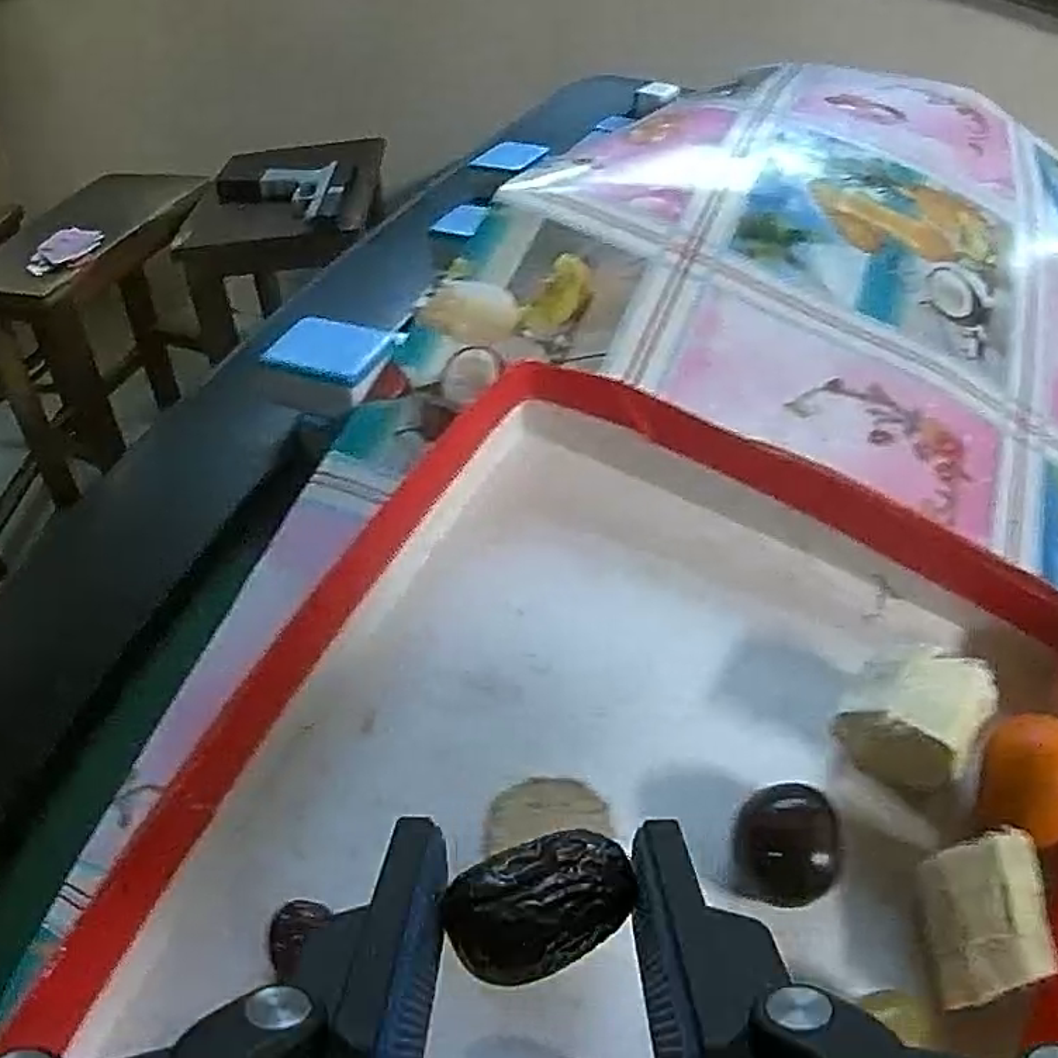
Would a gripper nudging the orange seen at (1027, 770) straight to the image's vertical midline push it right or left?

left

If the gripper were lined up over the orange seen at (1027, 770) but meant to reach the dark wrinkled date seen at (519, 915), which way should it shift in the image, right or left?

left

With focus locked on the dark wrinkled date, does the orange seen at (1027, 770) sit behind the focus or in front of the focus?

behind the focus

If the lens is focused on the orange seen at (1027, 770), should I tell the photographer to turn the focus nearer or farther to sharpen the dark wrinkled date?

nearer

